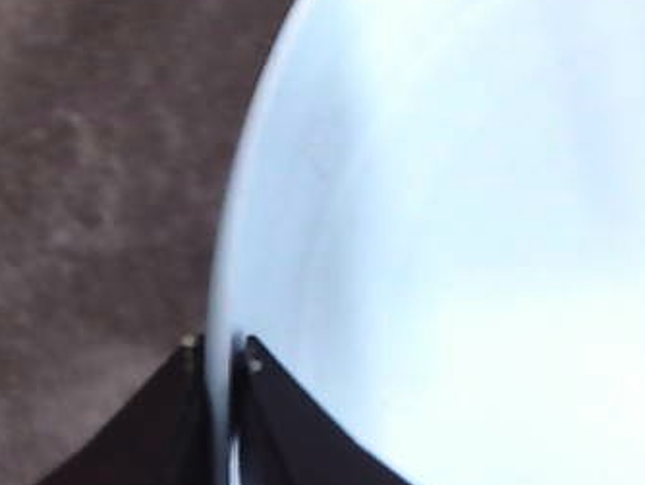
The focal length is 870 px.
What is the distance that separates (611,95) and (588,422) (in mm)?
56

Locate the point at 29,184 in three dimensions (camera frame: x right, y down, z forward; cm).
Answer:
(-4.6, -0.9, 13.5)

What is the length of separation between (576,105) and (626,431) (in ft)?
0.187

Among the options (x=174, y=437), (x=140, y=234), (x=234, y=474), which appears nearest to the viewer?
(x=174, y=437)

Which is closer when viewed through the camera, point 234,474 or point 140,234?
point 234,474

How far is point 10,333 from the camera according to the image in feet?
0.447

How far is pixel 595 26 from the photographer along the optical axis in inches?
6.08

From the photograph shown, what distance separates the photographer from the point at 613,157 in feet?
0.519

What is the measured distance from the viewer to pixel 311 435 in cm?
10.0

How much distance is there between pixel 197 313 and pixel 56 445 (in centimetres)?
3.1

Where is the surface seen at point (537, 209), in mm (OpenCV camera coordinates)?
(36, -6, 155)

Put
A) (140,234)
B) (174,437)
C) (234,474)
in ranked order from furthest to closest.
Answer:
1. (140,234)
2. (234,474)
3. (174,437)

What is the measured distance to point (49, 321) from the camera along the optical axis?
13.8 centimetres

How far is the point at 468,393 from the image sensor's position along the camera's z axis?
154mm

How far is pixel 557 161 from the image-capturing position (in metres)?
0.156

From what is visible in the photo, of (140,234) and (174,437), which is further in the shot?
(140,234)

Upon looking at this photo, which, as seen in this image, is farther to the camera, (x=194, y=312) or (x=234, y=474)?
(x=194, y=312)

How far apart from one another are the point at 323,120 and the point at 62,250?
0.046m

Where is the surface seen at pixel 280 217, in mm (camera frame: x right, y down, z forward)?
(-6, -4, 136)

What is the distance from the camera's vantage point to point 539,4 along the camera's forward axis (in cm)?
15.1

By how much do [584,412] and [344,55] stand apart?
0.075 m

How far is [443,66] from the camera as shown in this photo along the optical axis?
0.147 meters
